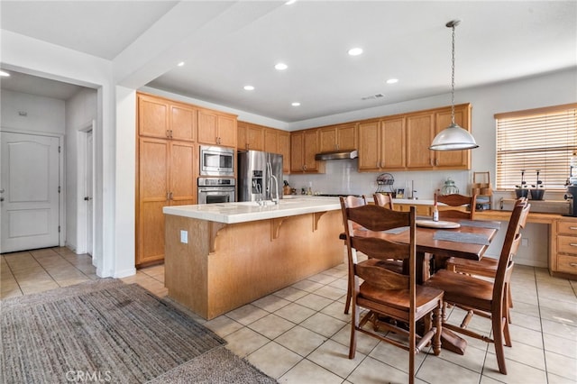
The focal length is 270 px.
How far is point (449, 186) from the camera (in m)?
4.500
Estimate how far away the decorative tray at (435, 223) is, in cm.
224.0
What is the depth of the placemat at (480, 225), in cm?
244.1
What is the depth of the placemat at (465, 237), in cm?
183.1
